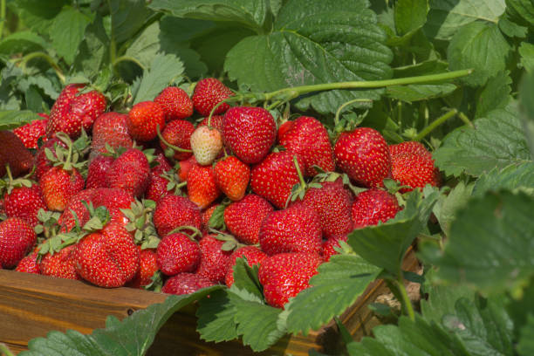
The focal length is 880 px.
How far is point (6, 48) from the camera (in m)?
0.759
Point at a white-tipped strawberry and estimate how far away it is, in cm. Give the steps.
Pixel: (206, 144)
Endpoints: (204, 165), (208, 126)
Size in pixels = √((208 − 204)² + (165 − 126)²) = 39 px
True size ≈ 2.4 cm
Depth = focal length × true size ÷ size in pixels = 880 × 2.4 ÷ 39 = 54.2 cm
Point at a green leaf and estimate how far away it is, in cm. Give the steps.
Pixel: (484, 145)
Endpoints: (435, 163), (522, 130)
Size in pixels = √((522 − 435)² + (163 − 130)²) = 93 px
True size ≈ 5.7 cm
Depth = focal length × true size ÷ size in pixels = 880 × 5.7 ÷ 93 = 53.9 cm
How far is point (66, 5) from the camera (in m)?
0.745
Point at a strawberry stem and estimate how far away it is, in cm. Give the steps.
Pixel: (435, 124)
Endpoints: (414, 140), (455, 109)
Size in pixels = √((455 − 414)² + (140 − 109)²) = 51 px
True size ≈ 3.5 cm
Depth = focal length × true size ÷ size in pixels = 880 × 3.5 ÷ 51 = 60.4 cm
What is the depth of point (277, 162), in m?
0.540
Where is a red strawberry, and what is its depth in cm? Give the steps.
Pixel: (107, 256)
Endpoints: (77, 270), (134, 244)
Size in pixels = √((134 − 77)² + (270 − 244)²) = 63 px
True size ≈ 3.7 cm
Depth = focal length × true size ÷ size in pixels = 880 × 3.7 ÷ 63 = 51.7 cm
